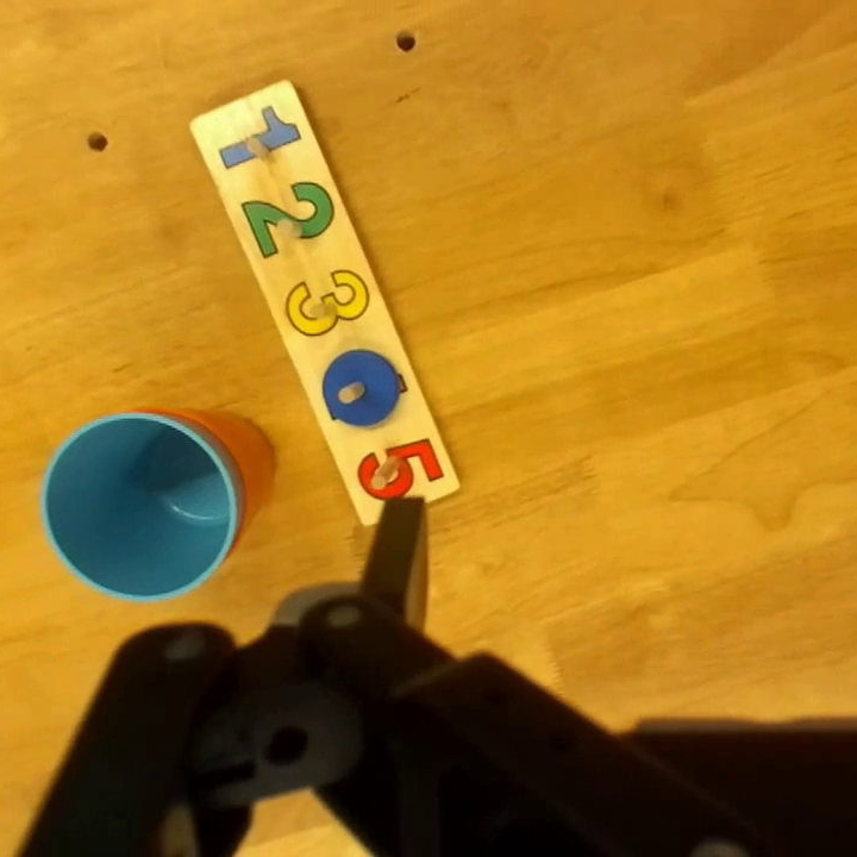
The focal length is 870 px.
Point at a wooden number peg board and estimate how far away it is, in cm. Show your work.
Location: (256, 141)
Endpoints: (277, 325), (376, 282)
Apparent size = √((376 - 277)² + (325 - 282)²) = 108 px
Real size ≈ 5.5 cm
Distance = focal length × real size / apparent size = 870 × 5.5 / 108 = 44.3 cm
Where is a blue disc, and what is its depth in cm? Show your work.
Location: (357, 367)
Endpoints: (323, 388), (400, 388)
Apparent size = 400 - 323 = 77 px
Real size ≈ 3.9 cm
Distance = focal length × real size / apparent size = 870 × 3.9 / 77 = 44.1 cm
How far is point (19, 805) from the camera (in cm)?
48.0
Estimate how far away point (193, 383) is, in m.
0.450
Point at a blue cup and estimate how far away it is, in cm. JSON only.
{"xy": [141, 483], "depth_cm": 43.7}
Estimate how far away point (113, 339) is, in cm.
44.7
